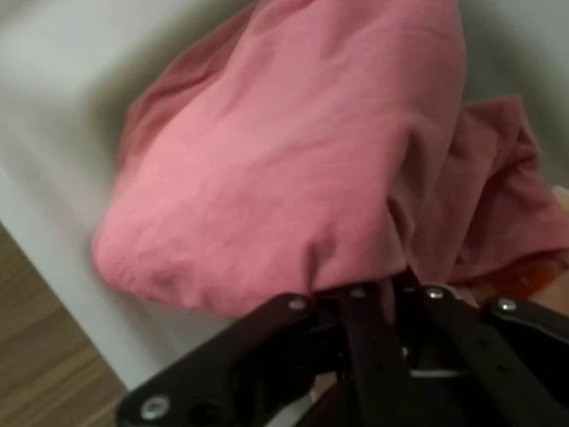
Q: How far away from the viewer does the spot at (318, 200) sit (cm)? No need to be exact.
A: 13cm
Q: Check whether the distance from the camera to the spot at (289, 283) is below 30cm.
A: Yes
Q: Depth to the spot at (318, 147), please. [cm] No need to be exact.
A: 14cm
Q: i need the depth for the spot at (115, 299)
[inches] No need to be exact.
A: 7in
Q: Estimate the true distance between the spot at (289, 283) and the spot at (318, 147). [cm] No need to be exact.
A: 4cm
